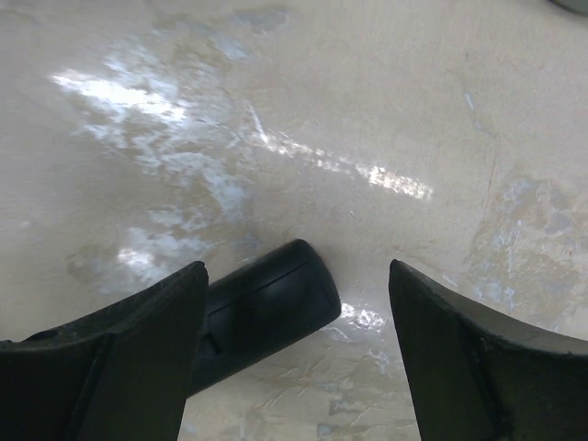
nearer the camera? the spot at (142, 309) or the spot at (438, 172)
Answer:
The spot at (142, 309).
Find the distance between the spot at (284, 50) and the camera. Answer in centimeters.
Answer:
Approx. 18.1 cm.
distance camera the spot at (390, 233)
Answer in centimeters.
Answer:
Approx. 19.7 cm.
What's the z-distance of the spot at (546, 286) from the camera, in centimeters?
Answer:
Approx. 21.0 cm.
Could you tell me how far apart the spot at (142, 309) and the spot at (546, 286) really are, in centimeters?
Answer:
Approx. 22.0 cm.
